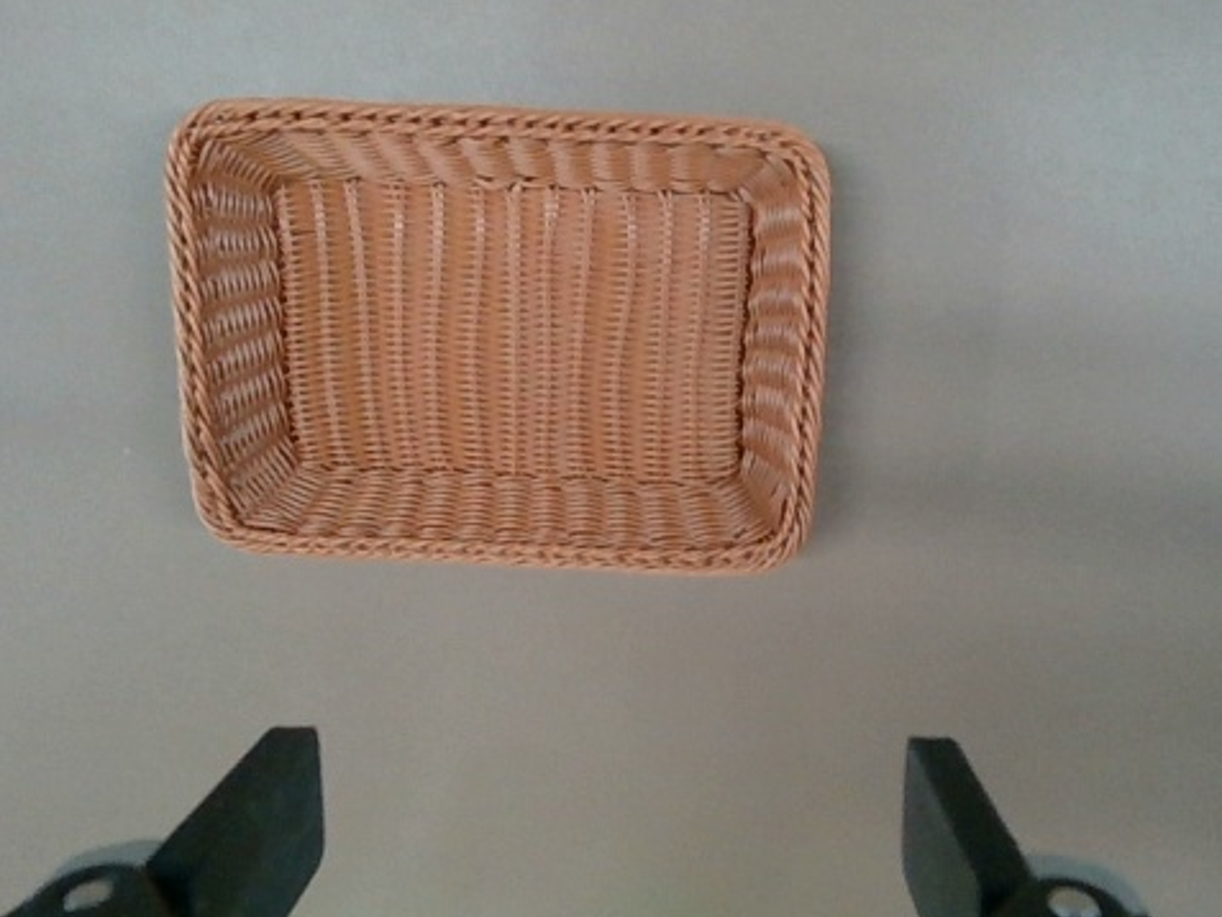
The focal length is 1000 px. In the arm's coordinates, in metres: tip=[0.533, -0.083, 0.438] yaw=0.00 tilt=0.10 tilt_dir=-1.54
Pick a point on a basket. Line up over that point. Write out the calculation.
Basket: pixel (482, 334)
Where the gripper would land: (656, 381)
Offset right in the image ≈ -0.102 m
Offset up in the image ≈ 0.031 m
Image right, in the arm's axes = (cos(yaw), sin(yaw)) = (cos(0.00), sin(0.00)) = (1.000, 0.000)
Image up, in the arm's axes = (-sin(yaw), cos(yaw)) = (0.000, 1.000)
Move = offset right × image right + offset up × image up = -0.102 × (1.000, 0.000) + 0.031 × (0.000, 1.000) = (-0.102, 0.031) m
Goal = tip + move = (0.533, -0.083) + (-0.102, 0.031) = (0.431, -0.052) m
Distance to move = √((-0.102)² + 0.031²) = 0.107 m
Already lined up (within 0.02 m)? 0.107 ≥ 0.02, so no
